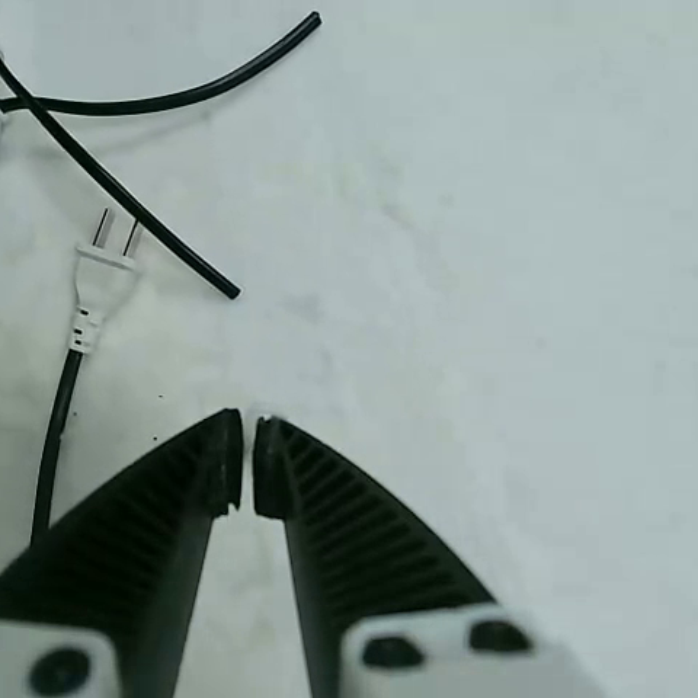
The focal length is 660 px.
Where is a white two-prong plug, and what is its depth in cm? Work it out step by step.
Pixel: (106, 275)
Edge pixels: (76, 279), (134, 284)
Span in the image = sqrt((134 - 76)^2 + (284 - 279)^2) = 58 px
Actual span ≈ 2.1 cm
Distance from the camera = focal length * actual span / span in the image = 660 * 2.1 / 58 = 23.9 cm
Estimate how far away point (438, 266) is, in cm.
22.6
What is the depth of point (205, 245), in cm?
24.0
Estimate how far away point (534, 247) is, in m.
0.223
